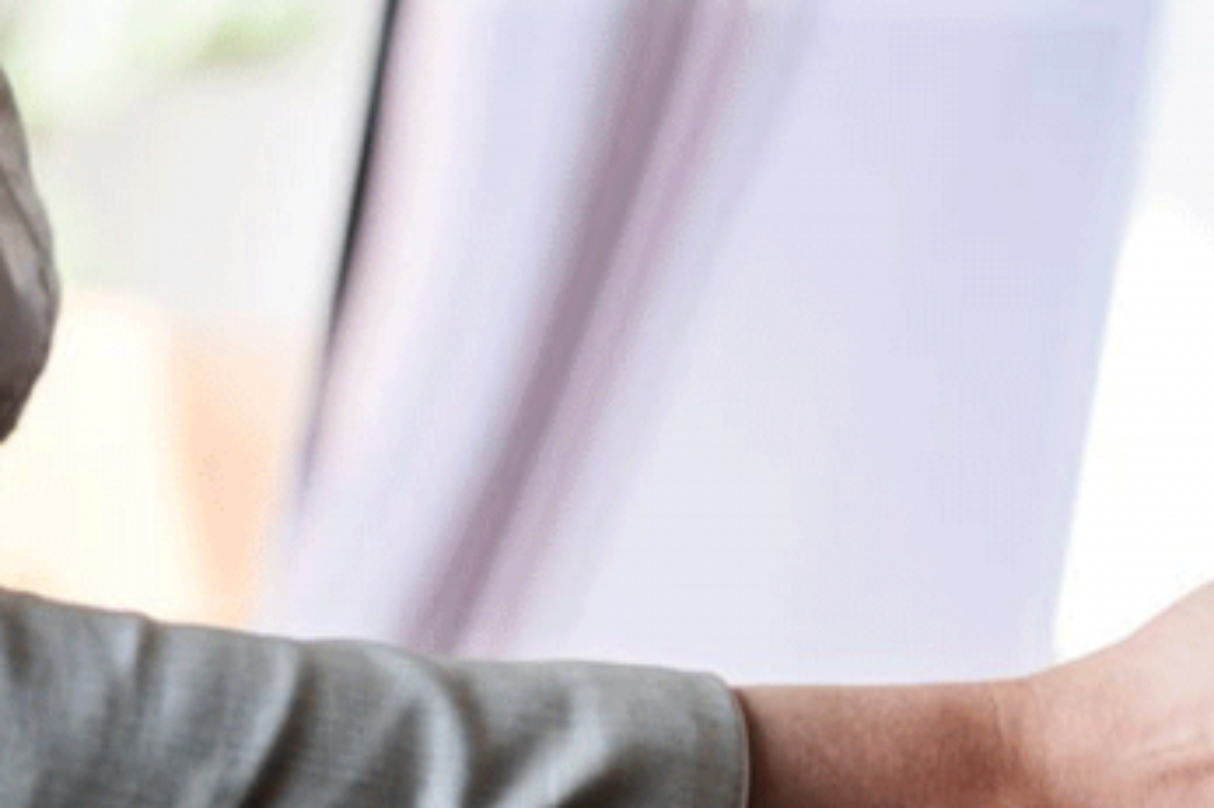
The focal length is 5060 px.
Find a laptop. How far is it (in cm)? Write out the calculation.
Location: (718, 316)
Opposite edges: (271, 554), (1138, 127)
Size in the image = √((1138 − 271)² + (554 − 127)²) = 966 px
Actual size ≈ 29.1 cm
Depth = focal length × actual size ÷ size in the image = 5060 × 29.1 ÷ 966 = 152.4 cm
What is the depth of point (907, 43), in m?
1.508
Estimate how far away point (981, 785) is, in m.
1.154
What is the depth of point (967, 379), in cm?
145.1
